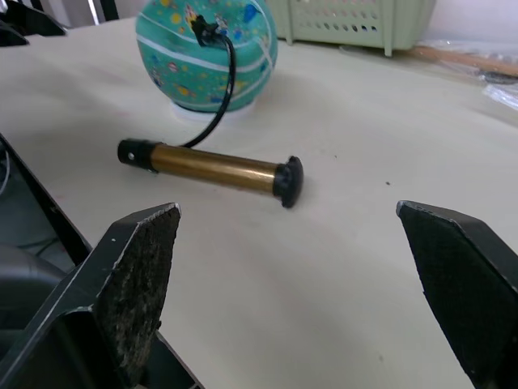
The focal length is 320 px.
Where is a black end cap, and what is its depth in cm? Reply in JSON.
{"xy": [288, 180], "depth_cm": 27.8}
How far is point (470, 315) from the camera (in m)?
0.07
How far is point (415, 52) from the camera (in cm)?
55.2
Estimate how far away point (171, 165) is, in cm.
31.3
